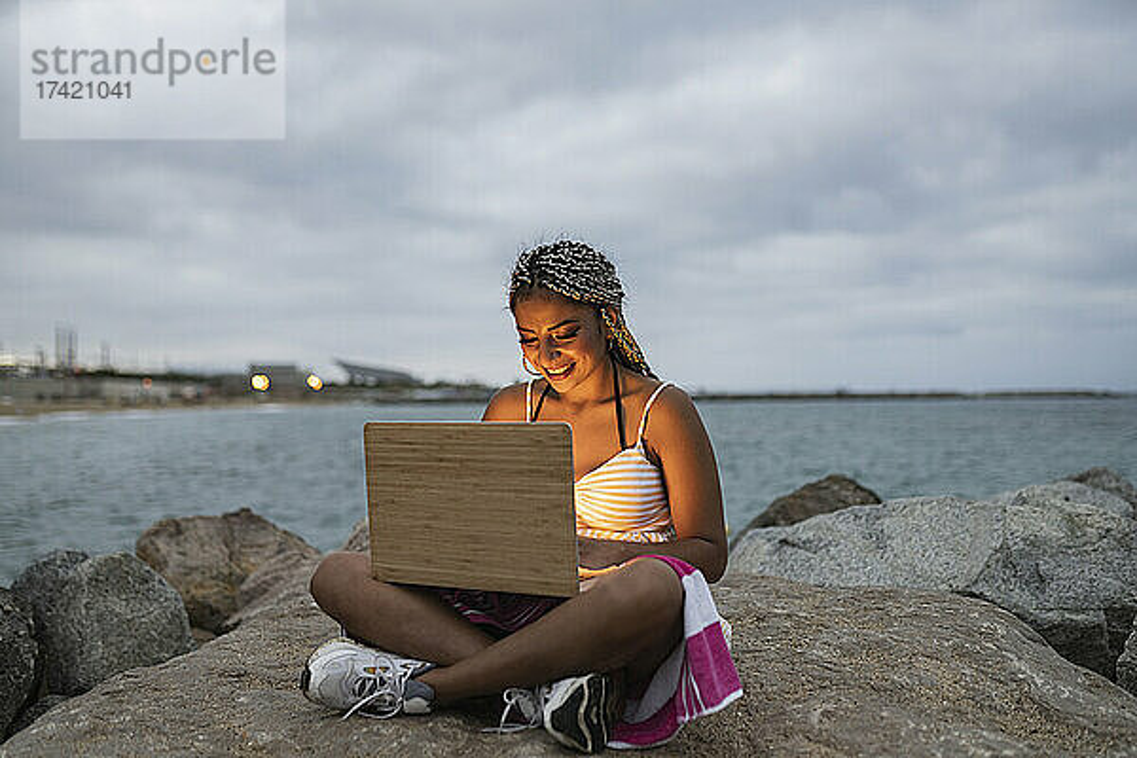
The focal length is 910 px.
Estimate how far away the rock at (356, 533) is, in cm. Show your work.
Opposite edges: (361, 519), (361, 552)
Physical span ≈ 25.5 cm
Span in pixels = 552 - 519 = 33 px
Distance = focal length * physical span / span in pixels = 910 * 25.5 / 33 = 703.2 cm
